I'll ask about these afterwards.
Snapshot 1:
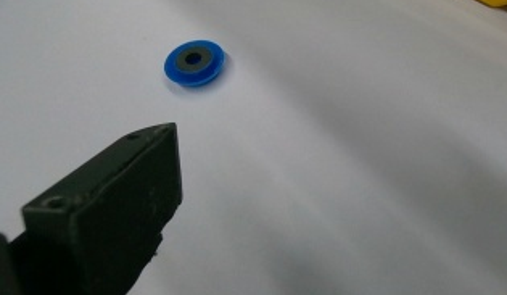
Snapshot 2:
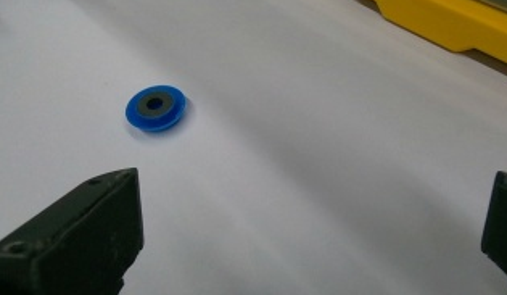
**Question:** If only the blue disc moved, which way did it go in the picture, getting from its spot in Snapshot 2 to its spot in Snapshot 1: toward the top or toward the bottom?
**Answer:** toward the top

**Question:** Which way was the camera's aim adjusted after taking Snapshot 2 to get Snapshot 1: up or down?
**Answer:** down

